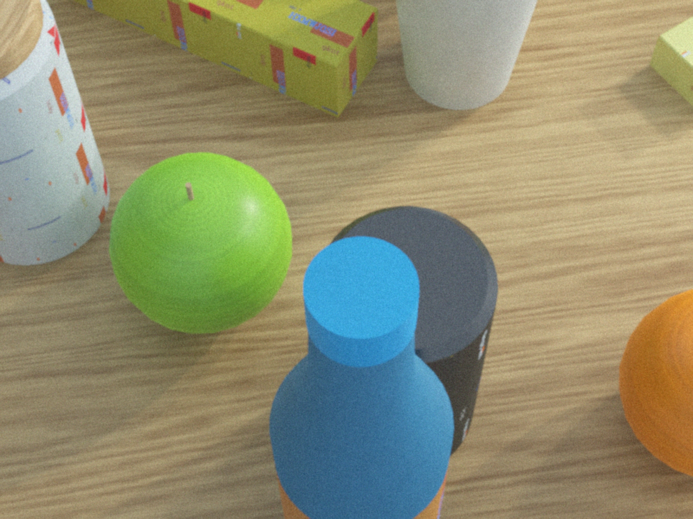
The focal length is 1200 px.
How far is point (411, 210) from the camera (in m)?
0.449
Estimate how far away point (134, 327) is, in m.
0.563
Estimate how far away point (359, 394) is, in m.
0.332
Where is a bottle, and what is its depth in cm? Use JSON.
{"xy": [361, 395], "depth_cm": 33.3}
